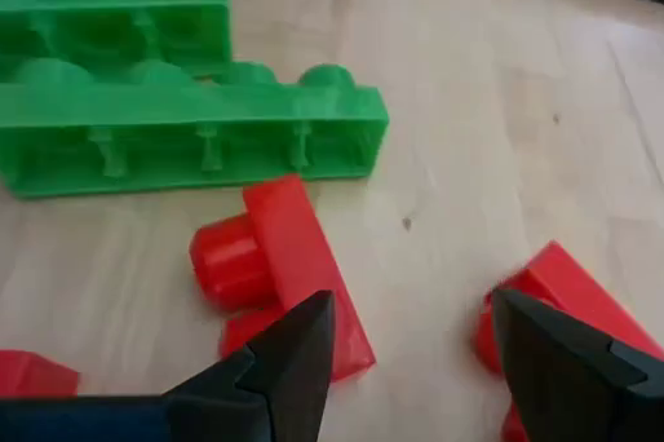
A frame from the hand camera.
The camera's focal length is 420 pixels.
What direction, left or right, puts the gripper in line with the red block at (265, 264)?
=> Left
How far should the hand move laterally to line up with the green brick at (75, 135)?
=> Left by 9.9cm
To center the gripper's aim on the green brick at (75, 135), which vertical direction in the camera picture?
=> Up
depth of the red block at (265, 264)
=> 12.1cm
